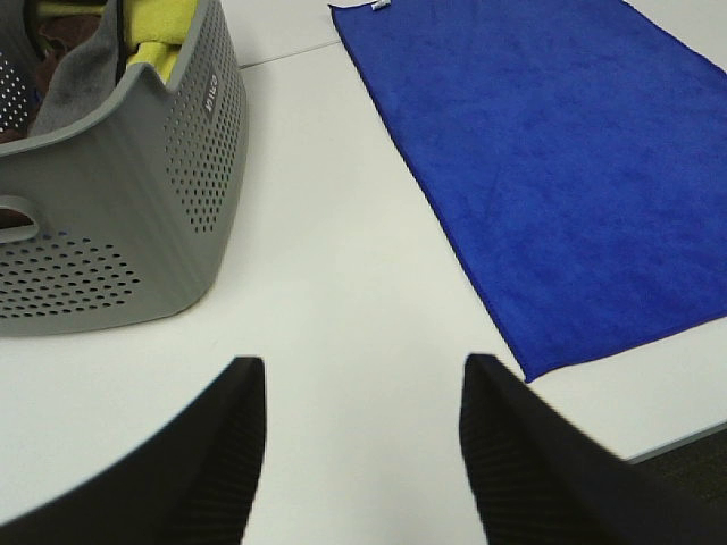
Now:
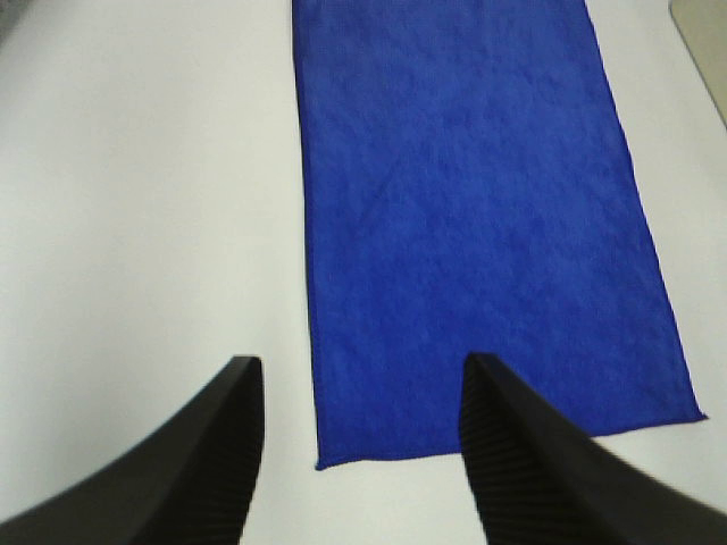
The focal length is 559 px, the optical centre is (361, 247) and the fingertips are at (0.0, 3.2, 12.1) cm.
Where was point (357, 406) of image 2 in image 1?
[539, 331]
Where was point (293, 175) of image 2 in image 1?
[424, 210]
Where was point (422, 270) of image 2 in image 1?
[553, 226]
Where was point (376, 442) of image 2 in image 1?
[568, 351]
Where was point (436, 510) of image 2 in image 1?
[653, 387]
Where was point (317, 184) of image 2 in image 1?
[443, 207]
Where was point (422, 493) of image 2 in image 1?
[631, 377]
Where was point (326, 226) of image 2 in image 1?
[461, 228]
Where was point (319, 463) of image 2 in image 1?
[527, 378]
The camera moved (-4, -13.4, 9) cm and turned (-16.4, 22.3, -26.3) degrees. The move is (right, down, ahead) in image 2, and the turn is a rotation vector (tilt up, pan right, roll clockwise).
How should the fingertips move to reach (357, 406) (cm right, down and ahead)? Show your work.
Same point in image 1: (539, 331)
Lens distortion: small
With the camera's turn undone = (539, 331) rotated by (16.4, -22.3, 26.3) degrees = (304, 192)
Shift in y = 192 - 406 = -214 px
Pixels from centre = 192 - 247 = -55 px
Depth = (focal length * move down - pixels from centre * move ahead) / shift = (559 * (-13.4) - (-55) * 9) / (-214) = (-7490.6 - (-495)) / (-214) = -6995.6 / (-214) = 32.7 cm
Right of the camera = (x - centre x) * depth / focal length = (357 - 361) * 32.7 / 559 = -0.2 cm
Down from the camera = (y - centre y) * depth / focal length = (406 - 247) * 32.7 / 559 = 9.3 cm
From the fingertips = (right, down, depth) - fingertips = (-0.2, 9.3, 32.7) - (0.0, 3.2, 12.1) = (-0.2, 6.1, 20.6) cm
If I closed now, would that point be between the fingertips? no
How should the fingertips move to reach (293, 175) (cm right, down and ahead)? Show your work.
Same point in image 1: (424, 210)
Lens distortion: small
With the camera's turn undone = (424, 210) rotated by (16.4, -22.3, 26.3) degrees = (256, 25)
Shift in y = 25 - 175 = -150 px
Pixels from centre = 25 - 247 = -222 px
Depth = (focal length * move down - pixels from centre * move ahead) / shift = (559 * (-13.4) - (-222) * 9) / (-150) = (-7490.6 - (-1998)) / (-150) = -5492.6 / (-150) = 36.6 cm
Right of the camera = (x - centre x) * depth / focal length = (293 - 361) * 36.6 / 559 = -4.5 cm
Down from the camera = (y - centre y) * depth / focal length = (175 - 247) * 36.6 / 559 = -4.7 cm
From the fingertips = (right, down, depth) - fingertips = (-4.5, -4.7, 36.6) - (0.0, 3.2, 12.1) = (-4.5, -7.9, 24.5) cm
If I closed now, would that point be between the fingertips? no
